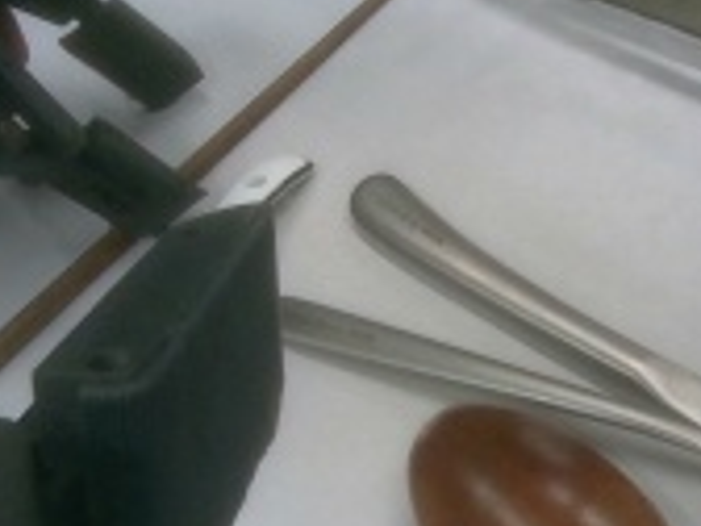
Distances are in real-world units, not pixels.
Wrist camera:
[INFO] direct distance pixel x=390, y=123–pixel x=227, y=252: 21.3 cm
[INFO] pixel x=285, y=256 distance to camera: 27.0 cm
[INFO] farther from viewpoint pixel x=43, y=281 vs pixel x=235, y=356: pixel x=43, y=281
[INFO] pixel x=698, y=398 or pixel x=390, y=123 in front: pixel x=698, y=398
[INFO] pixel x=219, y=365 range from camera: 8.1 cm
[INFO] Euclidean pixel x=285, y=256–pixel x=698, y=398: 12.4 cm
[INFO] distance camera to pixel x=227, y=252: 8.6 cm
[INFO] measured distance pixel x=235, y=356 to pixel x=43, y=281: 22.4 cm
